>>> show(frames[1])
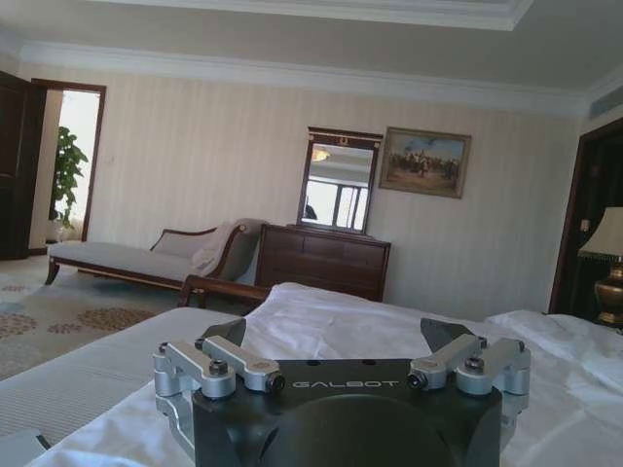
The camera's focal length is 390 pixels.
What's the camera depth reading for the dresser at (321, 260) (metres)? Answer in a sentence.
The dresser at (321, 260) lies at roughly 3.38 m from the camera.
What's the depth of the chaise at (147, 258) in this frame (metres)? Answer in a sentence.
The chaise at (147, 258) is at a depth of 3.55 m.
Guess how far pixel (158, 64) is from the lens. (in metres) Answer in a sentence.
The camera is separated from pixel (158, 64) by 4.10 m.
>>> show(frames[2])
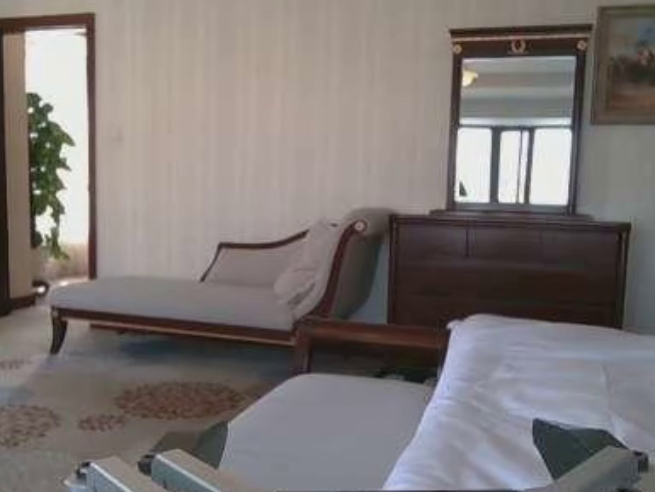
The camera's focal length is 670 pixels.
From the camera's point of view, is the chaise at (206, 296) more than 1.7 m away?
yep
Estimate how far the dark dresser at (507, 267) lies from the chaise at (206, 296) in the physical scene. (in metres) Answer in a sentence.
The chaise at (206, 296) and the dark dresser at (507, 267) are 1.61 m apart.
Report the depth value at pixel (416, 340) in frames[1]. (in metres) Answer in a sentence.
The depth of pixel (416, 340) in frames[1] is 1.25 m.
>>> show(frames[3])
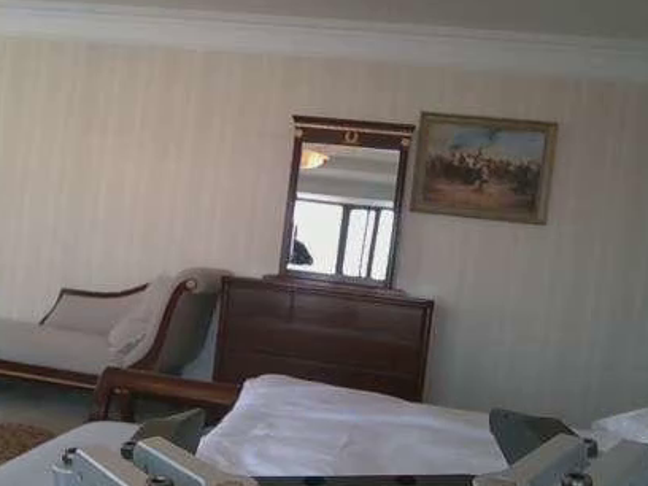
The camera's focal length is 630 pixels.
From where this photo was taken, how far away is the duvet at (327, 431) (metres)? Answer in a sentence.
The distance from the camera to the duvet at (327, 431) is 1.36 m.
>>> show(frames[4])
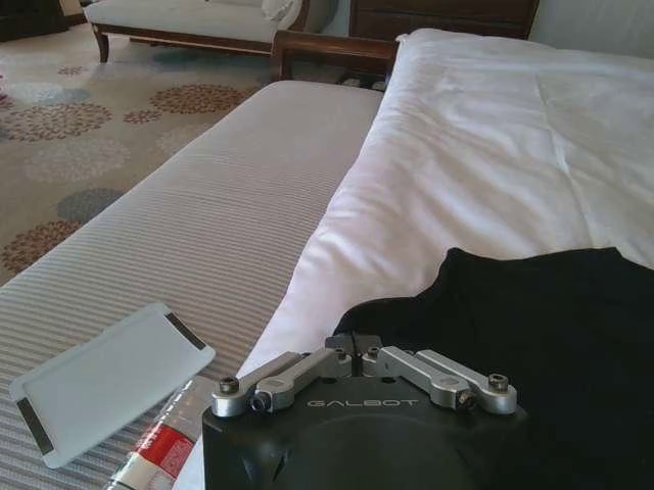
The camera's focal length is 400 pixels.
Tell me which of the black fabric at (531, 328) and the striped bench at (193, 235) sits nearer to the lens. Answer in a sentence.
Of the two, the black fabric at (531, 328) and the striped bench at (193, 235), the one nearest the camera is the black fabric.
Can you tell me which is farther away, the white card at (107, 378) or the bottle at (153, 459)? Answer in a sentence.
Of the pair the white card at (107, 378) and the bottle at (153, 459), the one farther out is the white card.
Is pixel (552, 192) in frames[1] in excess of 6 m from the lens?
nope
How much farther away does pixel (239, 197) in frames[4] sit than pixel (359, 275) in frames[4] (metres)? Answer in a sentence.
The distance from the camera to pixel (239, 197) in frames[4] exceeds that to pixel (359, 275) in frames[4] by 0.42 m.
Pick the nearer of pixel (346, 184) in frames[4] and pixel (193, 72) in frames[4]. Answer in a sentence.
The nearer to the camera, of pixel (346, 184) in frames[4] and pixel (193, 72) in frames[4], is pixel (346, 184) in frames[4].
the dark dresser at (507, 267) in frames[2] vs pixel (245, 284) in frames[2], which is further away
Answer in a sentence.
Ranking the dark dresser at (507, 267) in frames[2] and pixel (245, 284) in frames[2] by depth, the farther comes out as pixel (245, 284) in frames[2].
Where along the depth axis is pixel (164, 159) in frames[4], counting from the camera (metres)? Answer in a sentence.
The distance from the camera to pixel (164, 159) in frames[4] is 1.88 m.
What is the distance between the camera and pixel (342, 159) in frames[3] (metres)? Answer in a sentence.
The image puts pixel (342, 159) in frames[3] at a depth of 3.84 m.
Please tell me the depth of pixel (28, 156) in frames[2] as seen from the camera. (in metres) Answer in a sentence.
By my estimate, pixel (28, 156) in frames[2] is 5.12 m from the camera.
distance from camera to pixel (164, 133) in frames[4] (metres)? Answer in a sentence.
Pixel (164, 133) in frames[4] is at a depth of 2.12 m.
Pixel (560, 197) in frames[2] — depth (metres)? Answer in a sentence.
Pixel (560, 197) in frames[2] sits 3.61 m from the camera.
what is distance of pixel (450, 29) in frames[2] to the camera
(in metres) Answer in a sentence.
The distance from the camera to pixel (450, 29) in frames[2] is 3.67 m.
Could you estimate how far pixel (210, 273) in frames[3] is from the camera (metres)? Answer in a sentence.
The camera depth at pixel (210, 273) in frames[3] is 3.35 m.
